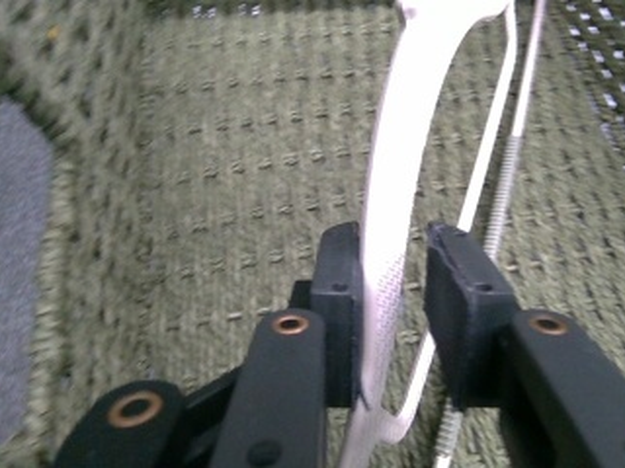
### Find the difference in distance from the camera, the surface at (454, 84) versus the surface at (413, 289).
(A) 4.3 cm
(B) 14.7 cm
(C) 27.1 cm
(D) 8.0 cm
A

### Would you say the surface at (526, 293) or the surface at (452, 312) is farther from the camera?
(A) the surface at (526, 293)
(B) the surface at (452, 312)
A

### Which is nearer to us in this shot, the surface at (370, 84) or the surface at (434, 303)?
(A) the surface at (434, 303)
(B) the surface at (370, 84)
A

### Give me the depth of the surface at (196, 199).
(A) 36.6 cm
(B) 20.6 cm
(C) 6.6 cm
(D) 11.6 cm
B

